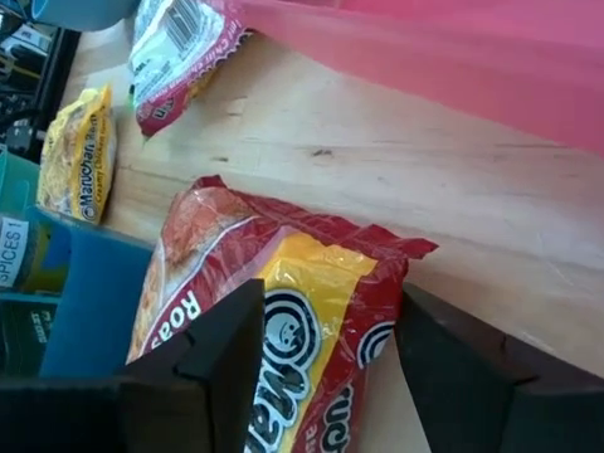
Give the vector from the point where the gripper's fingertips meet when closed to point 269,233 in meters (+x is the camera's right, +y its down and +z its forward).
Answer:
(-0.018, -0.017, 0.017)

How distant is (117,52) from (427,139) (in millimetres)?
390

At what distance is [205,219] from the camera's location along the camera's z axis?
0.473ft

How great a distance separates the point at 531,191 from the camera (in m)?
0.115

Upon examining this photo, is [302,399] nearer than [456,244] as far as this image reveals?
Yes

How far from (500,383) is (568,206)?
0.225 feet

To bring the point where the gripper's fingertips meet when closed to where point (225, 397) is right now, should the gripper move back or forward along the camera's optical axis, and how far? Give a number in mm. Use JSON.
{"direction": "back", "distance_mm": 41}

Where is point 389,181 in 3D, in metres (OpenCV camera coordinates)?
(0.032, -0.016, 0.149)

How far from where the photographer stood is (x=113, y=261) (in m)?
0.186

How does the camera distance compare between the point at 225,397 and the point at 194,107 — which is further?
the point at 194,107

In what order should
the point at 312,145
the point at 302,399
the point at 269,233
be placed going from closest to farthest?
the point at 302,399 < the point at 269,233 < the point at 312,145

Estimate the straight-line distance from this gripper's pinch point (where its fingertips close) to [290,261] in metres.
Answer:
0.016

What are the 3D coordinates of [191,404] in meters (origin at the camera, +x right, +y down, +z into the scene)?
(-0.014, 0.023, 0.052)

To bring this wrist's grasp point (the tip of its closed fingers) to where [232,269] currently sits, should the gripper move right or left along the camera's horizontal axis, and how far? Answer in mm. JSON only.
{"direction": "left", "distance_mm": 30}

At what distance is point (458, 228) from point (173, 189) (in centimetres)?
19.2

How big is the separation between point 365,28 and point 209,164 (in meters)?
0.117

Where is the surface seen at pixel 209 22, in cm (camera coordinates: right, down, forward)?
(-4.8, -10.6, 21.2)

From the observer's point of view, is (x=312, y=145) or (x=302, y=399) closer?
(x=302, y=399)

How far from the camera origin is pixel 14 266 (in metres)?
0.214

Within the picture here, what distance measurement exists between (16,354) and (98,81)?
36.0cm

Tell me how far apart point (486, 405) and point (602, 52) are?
10.0 centimetres

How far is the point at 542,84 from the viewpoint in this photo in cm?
11.9

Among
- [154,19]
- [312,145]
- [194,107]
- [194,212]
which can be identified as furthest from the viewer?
[194,107]

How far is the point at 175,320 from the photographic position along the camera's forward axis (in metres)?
0.138

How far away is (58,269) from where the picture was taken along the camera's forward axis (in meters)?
0.229

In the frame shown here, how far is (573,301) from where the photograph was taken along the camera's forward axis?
103 mm

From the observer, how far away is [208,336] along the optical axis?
71 millimetres
